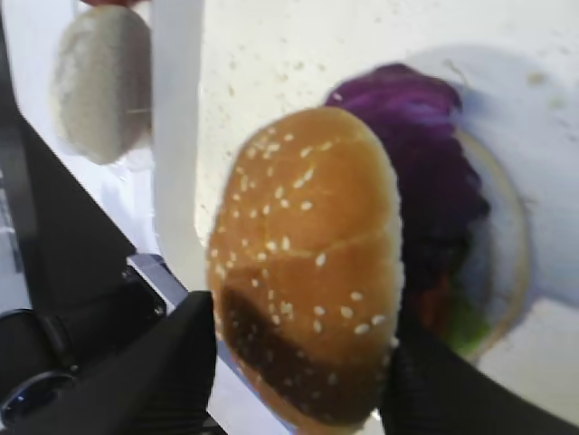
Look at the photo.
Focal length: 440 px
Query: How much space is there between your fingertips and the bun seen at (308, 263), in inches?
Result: 1.4 in
